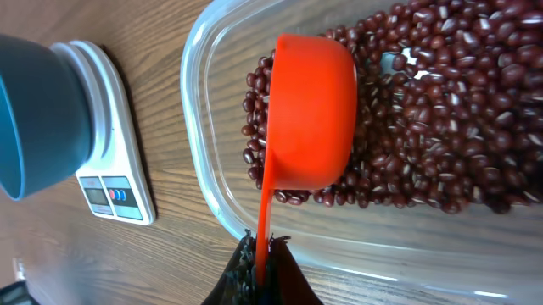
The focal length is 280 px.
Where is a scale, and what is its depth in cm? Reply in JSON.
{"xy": [110, 174], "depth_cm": 32.3}
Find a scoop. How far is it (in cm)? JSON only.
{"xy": [311, 108], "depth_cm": 9.5}
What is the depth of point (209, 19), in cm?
11.9
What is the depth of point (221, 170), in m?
0.243
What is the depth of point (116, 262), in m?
0.418
